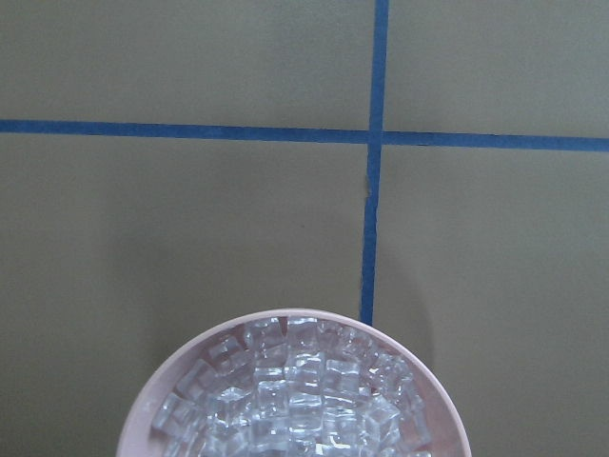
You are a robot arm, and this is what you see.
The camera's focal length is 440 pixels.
Please give distance of point (196, 425) from point (304, 54). Measure in mm. Use a full sentence. The estimated distance from point (304, 54) to point (196, 425) is 271 millimeters.
In three-dimensional space, how far apart are point (394, 200) and point (125, 68)? Measure in mm. Use a full sentence. The direct distance between point (394, 200) and point (125, 68) works out to 227 millimeters.
What is the direct line distance between point (76, 166) and point (239, 52)? Measure in mm. Use a full sentence. The vector from point (76, 166) to point (239, 52) has a length of 151 millimeters.
